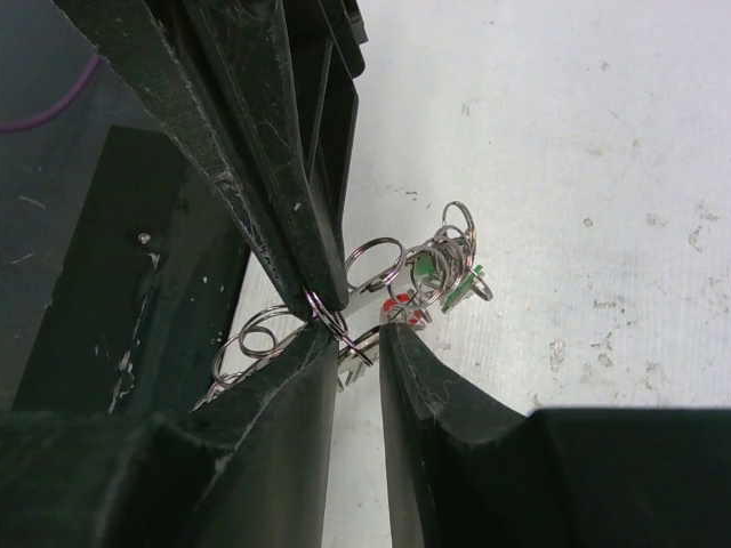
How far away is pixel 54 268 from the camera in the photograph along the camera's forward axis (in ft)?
1.21

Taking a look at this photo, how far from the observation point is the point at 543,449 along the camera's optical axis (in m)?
0.03

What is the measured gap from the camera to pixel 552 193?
0.37 meters

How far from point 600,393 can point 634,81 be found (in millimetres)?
248

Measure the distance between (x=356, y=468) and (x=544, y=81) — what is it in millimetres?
326

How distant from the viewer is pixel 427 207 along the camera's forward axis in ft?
1.21

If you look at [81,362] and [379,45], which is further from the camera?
[379,45]

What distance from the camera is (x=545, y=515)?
3.4 cm

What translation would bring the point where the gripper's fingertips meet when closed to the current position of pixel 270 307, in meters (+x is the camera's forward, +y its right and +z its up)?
(0.204, -0.065, -0.006)

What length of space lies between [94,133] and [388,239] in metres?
0.26

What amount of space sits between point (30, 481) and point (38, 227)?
419mm

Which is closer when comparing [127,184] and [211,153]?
[211,153]

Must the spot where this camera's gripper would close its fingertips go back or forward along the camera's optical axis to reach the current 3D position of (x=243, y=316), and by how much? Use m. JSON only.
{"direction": "forward", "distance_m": 0.206}

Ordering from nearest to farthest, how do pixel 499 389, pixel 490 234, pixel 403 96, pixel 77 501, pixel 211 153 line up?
pixel 77 501 → pixel 211 153 → pixel 499 389 → pixel 490 234 → pixel 403 96

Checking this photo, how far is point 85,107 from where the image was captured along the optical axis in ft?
1.33

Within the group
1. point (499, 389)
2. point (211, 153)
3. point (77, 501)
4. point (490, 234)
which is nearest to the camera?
point (77, 501)

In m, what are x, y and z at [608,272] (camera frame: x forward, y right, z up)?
(0.351, 0.173, 0.001)

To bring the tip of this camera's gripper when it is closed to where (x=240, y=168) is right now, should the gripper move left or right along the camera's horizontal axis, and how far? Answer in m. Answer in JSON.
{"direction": "left", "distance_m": 0.028}

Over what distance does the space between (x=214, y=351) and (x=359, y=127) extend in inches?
7.94

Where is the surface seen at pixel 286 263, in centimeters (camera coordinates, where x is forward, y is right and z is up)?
(13.2, -2.1, 0.3)

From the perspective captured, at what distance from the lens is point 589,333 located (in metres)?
0.34

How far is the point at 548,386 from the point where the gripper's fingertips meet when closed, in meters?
0.23

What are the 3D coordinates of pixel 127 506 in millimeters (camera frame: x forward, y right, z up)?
(36, -17, -17)

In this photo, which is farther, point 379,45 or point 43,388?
point 379,45

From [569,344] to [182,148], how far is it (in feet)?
0.97

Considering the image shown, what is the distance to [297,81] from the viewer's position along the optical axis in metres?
0.14

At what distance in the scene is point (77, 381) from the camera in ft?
1.13
